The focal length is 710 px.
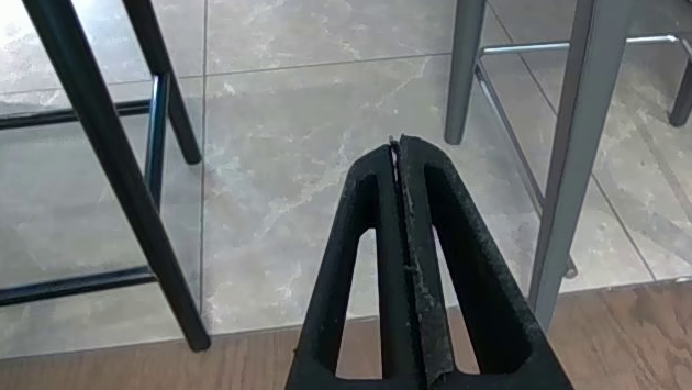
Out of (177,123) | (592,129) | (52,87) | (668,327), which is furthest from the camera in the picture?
(52,87)

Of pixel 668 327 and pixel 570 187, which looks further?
pixel 668 327

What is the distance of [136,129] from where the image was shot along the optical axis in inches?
49.51

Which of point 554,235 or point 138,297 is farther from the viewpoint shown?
point 138,297

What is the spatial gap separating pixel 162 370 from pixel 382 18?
93.6 cm

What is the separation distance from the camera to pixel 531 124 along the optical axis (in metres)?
1.251

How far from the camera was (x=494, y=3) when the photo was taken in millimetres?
1587

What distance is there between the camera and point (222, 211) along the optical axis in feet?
3.611

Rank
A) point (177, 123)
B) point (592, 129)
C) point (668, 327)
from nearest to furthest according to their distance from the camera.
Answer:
point (592, 129) < point (668, 327) < point (177, 123)

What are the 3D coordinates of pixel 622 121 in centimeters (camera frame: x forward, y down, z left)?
(125.6, -13.1, -48.9)

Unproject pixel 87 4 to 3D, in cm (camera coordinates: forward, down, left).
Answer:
(160.4, -43.5, 59.2)

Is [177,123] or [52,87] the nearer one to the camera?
[177,123]

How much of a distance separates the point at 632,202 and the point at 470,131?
29.6 cm

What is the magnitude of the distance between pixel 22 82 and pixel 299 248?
71.8 cm

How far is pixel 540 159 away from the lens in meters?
1.186

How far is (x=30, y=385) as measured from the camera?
2.898ft

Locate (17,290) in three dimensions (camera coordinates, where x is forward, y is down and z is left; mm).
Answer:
(817, 110, 382)

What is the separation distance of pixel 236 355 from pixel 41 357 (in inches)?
10.01

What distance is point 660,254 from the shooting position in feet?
3.347

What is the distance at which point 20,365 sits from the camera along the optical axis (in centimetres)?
90.5

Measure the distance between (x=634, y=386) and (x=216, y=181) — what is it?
2.236 feet

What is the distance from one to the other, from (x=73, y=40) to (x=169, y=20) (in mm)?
936

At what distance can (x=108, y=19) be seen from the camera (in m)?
1.557
